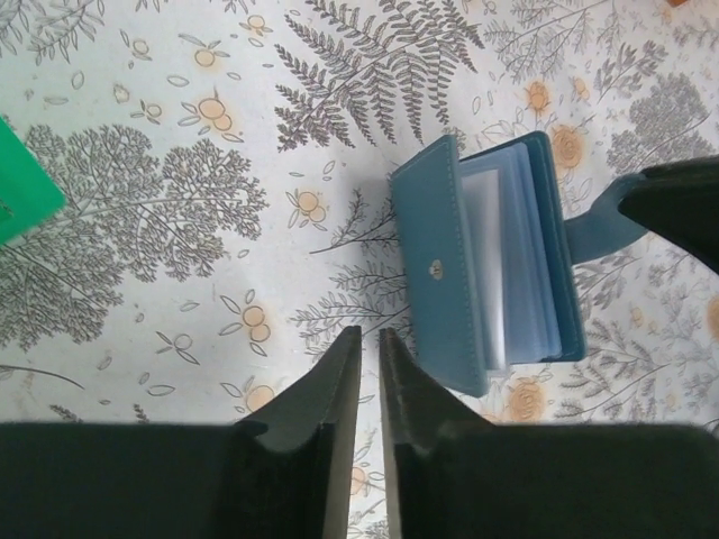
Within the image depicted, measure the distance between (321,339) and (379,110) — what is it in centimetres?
12.6

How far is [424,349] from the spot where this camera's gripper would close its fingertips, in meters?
0.09

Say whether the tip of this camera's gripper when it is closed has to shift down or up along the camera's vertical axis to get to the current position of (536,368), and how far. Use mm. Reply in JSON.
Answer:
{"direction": "down", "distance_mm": 39}

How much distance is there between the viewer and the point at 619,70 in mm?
357

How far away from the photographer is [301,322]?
22.7cm

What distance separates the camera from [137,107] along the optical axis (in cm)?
20.8

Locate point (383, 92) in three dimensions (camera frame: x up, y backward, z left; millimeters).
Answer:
(96, -263, -13)

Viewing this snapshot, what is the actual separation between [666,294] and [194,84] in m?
0.34

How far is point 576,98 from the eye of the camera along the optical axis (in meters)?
0.33

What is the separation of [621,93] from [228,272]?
320 millimetres

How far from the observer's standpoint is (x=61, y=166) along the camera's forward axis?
0.634 ft

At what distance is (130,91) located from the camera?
208 mm

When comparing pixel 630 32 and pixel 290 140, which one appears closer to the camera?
pixel 290 140

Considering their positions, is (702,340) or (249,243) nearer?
(249,243)

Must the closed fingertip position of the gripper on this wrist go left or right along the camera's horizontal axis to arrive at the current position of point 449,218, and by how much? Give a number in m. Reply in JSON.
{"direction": "right", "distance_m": 0.034}

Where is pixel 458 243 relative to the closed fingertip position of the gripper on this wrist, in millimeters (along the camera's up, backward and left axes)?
(31, -48, -37)

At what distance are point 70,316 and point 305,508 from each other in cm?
17.2

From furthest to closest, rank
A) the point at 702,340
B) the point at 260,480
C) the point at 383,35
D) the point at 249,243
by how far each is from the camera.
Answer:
the point at 702,340
the point at 383,35
the point at 249,243
the point at 260,480

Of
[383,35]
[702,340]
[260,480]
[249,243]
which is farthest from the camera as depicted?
[702,340]

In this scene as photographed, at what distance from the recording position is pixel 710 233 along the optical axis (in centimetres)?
14.8

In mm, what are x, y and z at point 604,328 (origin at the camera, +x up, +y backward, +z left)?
(-39, -316, -165)

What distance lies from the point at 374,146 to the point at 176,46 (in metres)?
0.10

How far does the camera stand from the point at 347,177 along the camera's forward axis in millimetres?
247

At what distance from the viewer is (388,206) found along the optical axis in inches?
10.04

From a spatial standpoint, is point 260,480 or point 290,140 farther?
point 290,140

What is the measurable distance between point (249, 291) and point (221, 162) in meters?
0.06

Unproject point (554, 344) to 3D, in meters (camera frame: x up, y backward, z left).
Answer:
(-0.032, -0.203, -0.084)
